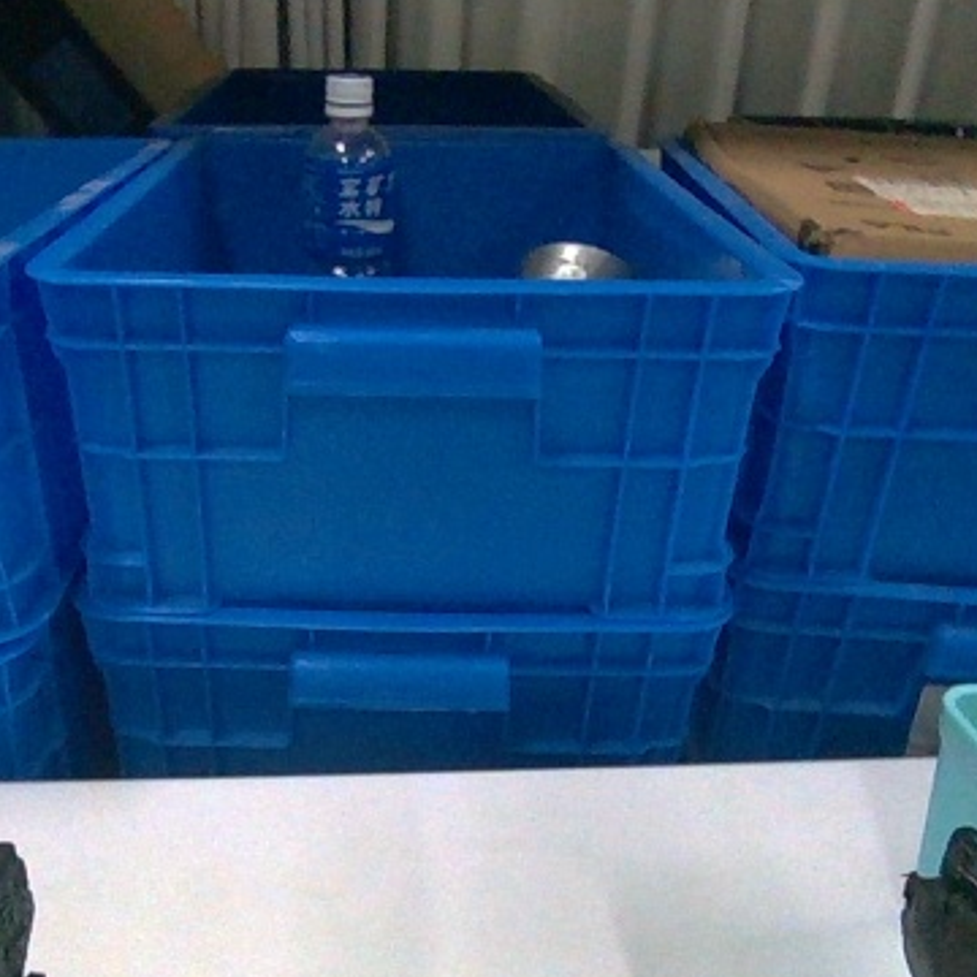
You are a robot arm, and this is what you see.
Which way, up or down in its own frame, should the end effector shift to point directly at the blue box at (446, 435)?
down
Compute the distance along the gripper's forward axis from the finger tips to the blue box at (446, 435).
14 inches
